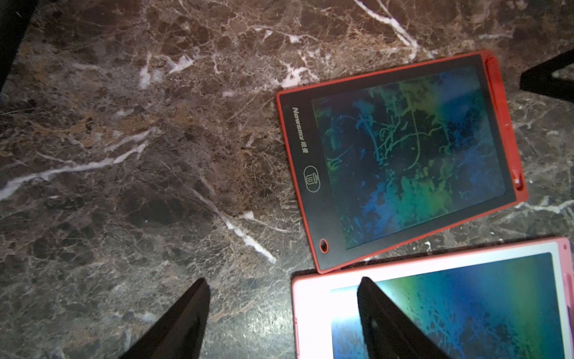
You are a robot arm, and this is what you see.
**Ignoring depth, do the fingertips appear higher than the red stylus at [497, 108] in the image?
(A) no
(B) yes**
A

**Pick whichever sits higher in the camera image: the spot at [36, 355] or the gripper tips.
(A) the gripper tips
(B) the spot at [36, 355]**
A

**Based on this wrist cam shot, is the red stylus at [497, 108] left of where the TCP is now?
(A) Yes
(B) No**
B

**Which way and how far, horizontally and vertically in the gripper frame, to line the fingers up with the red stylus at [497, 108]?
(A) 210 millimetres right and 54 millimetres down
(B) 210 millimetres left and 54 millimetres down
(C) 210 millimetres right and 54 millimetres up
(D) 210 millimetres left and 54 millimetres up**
C

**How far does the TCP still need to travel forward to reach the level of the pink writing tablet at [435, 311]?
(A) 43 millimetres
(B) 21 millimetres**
A

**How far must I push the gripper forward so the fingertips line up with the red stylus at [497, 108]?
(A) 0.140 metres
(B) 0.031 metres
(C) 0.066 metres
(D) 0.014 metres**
A

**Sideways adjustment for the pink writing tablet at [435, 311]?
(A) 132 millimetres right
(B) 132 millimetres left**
A

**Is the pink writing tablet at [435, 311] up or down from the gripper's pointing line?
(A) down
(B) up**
A

